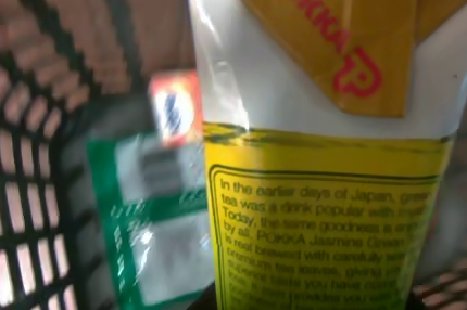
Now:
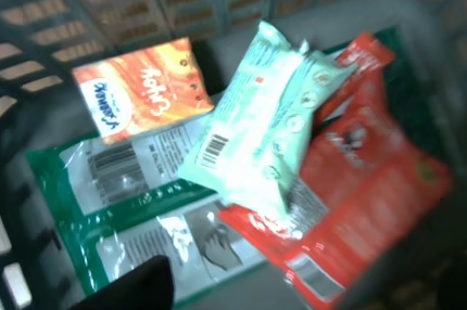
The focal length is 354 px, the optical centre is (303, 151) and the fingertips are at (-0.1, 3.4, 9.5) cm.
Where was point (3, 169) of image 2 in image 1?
[60, 152]
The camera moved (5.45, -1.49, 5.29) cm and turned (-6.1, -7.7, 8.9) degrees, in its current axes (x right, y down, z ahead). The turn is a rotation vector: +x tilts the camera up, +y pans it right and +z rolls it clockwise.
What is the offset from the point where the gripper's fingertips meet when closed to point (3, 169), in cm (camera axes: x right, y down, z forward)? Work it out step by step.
Same point in image 1: (60, 152)
Lens distortion: small
Corrected for the turn = (60, 152) rotated by (6.1, 7.7, -8.9) degrees = (124, 147)
Shift in x = 124 - 3 = 121 px
Pixels from centre = 124 - 303 = -179 px
Depth = (focal length * move right - pixels from centre * move ahead) / shift = (354 * 5.45 - (-179) * 5.29) / 121 = (1929.3 - (-946.91)) / 121 = 2876.21 / 121 = 23.8 cm
Right of the camera ≈ -20.4 cm
Down from the camera ≈ 1.3 cm
Offset = (right, down, depth) - fingertips = (-20.4, 1.3, 23.8) - (-0.1, 3.4, 9.5) = (-20.3, -2.1, 14.3) cm
Between the fingers? no
